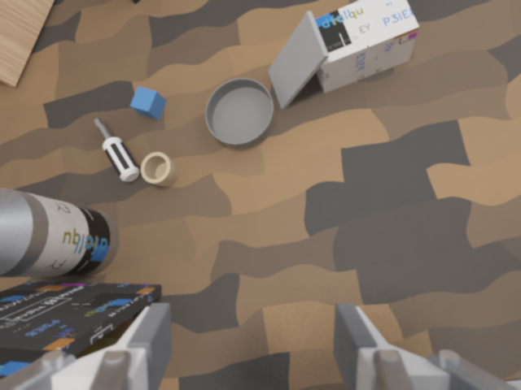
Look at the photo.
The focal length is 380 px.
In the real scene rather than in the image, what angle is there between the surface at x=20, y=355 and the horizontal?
75 degrees

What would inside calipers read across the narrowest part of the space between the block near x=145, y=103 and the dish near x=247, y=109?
55 mm

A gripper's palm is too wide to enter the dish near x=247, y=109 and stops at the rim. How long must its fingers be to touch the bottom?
16 mm

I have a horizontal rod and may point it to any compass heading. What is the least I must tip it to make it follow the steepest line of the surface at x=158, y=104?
90 degrees

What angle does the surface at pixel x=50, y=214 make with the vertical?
0 degrees

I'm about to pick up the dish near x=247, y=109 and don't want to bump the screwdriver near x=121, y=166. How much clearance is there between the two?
82 mm

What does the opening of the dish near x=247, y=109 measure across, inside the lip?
63 mm

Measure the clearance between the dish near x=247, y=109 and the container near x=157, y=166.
47 mm

